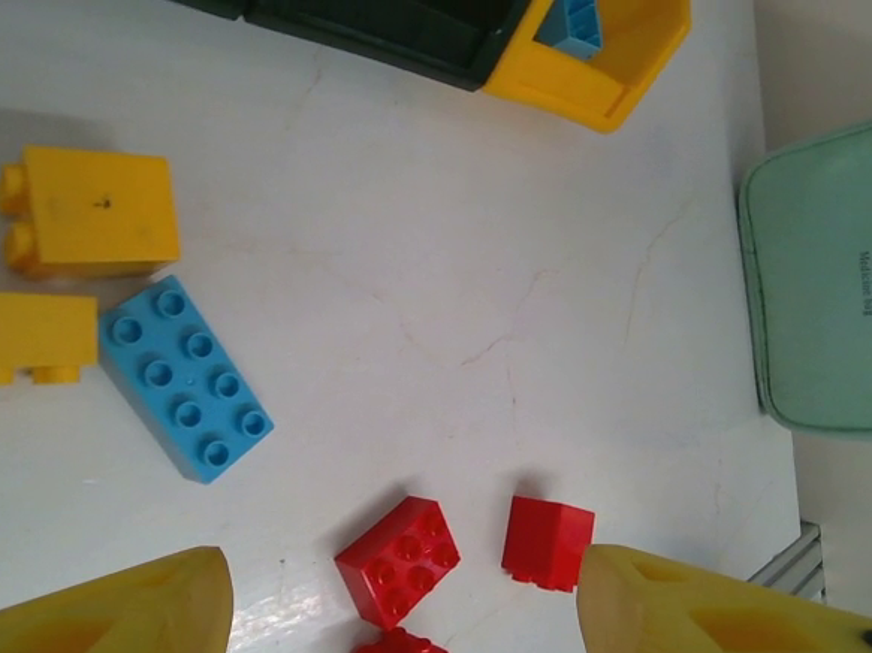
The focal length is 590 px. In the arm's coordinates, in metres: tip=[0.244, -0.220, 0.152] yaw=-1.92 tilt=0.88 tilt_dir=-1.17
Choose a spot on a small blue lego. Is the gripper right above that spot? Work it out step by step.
Small blue lego: pixel (172, 369)
Spot straight below the gripper: (134, 499)
Error right in the picture ≈ 0.003 m
Error up in the picture ≈ 0.042 m
Picture right, in the arm's axes = (cos(yaw), sin(yaw)) = (cos(-1.92), sin(-1.92)) = (-0.342, -0.940)
Picture up, in the arm's axes = (-sin(yaw), cos(yaw)) = (0.940, -0.342)
Move = error right × picture right + error up × picture up = 0.003 × (-0.342, -0.940) + 0.042 × (0.940, -0.342) = (0.038, -0.017) m
Goal = tip + move = (0.244, -0.220) + (0.038, -0.017) = (0.282, -0.237) m
Distance to move = √(0.038² + (-0.017)²) = 0.042 m
Lined up (within 0.02 m)? 0.042 ≥ 0.02, so no
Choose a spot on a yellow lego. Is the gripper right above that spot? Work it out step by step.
Yellow lego: pixel (91, 209)
Spot straight below the gripper: (134, 499)
Error right in the picture ≈ -0.024 m
Error up in the picture ≈ 0.085 m
Picture right, in the arm's axes = (cos(yaw), sin(yaw)) = (cos(-1.92), sin(-1.92)) = (-0.342, -0.940)
Picture up, in the arm's axes = (-sin(yaw), cos(yaw)) = (0.940, -0.342)
Move = error right × picture right + error up × picture up = -0.024 × (-0.342, -0.940) + 0.085 × (0.940, -0.342) = (0.088, -0.007) m
Goal = tip + move = (0.244, -0.220) + (0.088, -0.007) = (0.332, -0.227) m
Distance to move = √(0.088² + (-0.007)²) = 0.088 m
Lined up (within 0.02 m)? 0.088 ≥ 0.02, so no
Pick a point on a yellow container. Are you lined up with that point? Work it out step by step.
Yellow container: pixel (594, 93)
Spot straight below the gripper: (134, 499)
Error right in the picture ≈ 0.222 m
Error up in the picture ≈ 0.204 m
Picture right, in the arm's axes = (cos(yaw), sin(yaw)) = (cos(-1.92), sin(-1.92)) = (-0.342, -0.940)
Picture up, in the arm's axes = (-sin(yaw), cos(yaw)) = (0.940, -0.342)
Move = error right × picture right + error up × picture up = 0.222 × (-0.342, -0.940) + 0.204 × (0.940, -0.342) = (0.116, -0.278) m
Goal = tip + move = (0.244, -0.220) + (0.116, -0.278) = (0.360, -0.498) m
Distance to move = √(0.116² + (-0.278)²) = 0.301 m
Lined up (within 0.02 m)? 0.301 ≥ 0.02, so no
